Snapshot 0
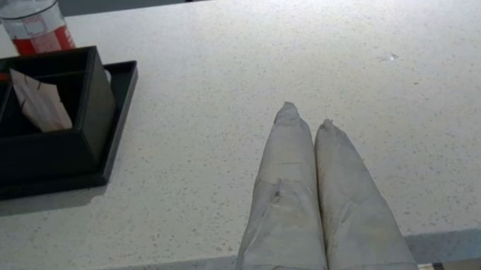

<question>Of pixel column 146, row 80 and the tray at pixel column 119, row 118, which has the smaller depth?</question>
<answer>the tray at pixel column 119, row 118</answer>
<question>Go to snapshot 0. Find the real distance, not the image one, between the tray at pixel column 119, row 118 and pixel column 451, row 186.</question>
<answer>0.347 m</answer>
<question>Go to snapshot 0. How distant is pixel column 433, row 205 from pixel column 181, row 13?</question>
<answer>0.542 m</answer>
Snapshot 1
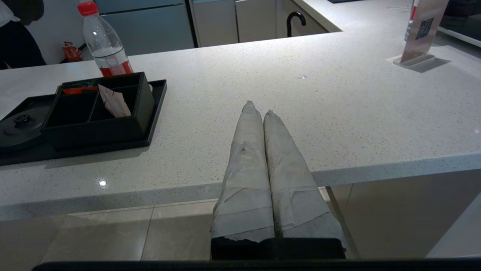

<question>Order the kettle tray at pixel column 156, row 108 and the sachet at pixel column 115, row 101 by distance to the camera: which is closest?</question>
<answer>the sachet</answer>
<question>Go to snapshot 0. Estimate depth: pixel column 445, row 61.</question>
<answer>0.526 m</answer>
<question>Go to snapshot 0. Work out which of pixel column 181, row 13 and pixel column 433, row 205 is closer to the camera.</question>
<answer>pixel column 433, row 205</answer>
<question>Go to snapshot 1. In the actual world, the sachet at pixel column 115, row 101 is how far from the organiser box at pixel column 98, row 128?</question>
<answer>0.054 m</answer>
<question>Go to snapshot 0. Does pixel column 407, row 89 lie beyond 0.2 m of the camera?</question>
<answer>yes</answer>
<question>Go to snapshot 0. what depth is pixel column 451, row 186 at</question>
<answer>0.359 m</answer>
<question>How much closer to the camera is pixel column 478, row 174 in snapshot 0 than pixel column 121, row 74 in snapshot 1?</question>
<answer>0.151 m</answer>
